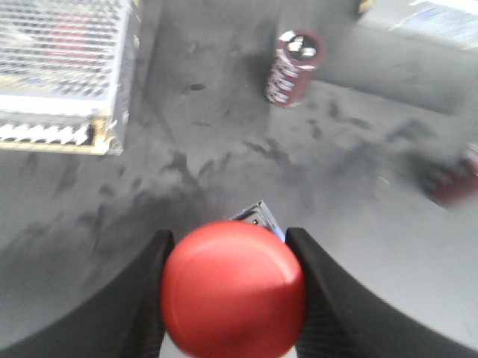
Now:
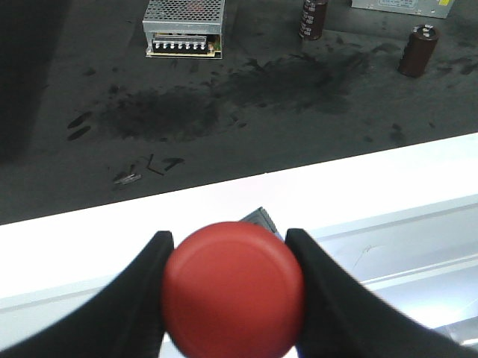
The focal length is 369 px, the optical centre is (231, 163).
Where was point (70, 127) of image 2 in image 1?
out of view
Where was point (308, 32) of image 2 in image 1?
[283, 99]
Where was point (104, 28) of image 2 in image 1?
out of view
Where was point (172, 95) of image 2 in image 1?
[20, 251]
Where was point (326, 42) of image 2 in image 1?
[312, 113]
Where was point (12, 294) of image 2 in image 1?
out of view
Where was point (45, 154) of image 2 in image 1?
out of view
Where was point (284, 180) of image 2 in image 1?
out of view
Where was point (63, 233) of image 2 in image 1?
out of view
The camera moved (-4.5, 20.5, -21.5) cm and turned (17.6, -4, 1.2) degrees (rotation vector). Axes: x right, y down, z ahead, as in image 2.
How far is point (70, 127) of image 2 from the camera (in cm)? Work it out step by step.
Match in image 1: out of view, so can't triangulate
Depth: about 39.7 cm
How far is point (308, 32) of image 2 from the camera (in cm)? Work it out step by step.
Match in image 1: (283, 99)
Lens distortion: small
Without the rotation = (283, 99) rotated by (-17.6, 4, -1.2) degrees = (309, 212)
Parallax in y = 212 - 32 = 180 px
Pixels from centre = 212 - 163 = 49 px
Depth = (focal length * move down - pixels from centre * move ahead) / parallax = (369 * 20.5 - 49 * (-21.5)) / 180 = (7564.5 - (-1053.5)) / 180 = 8618 / 180 = 47.9 cm
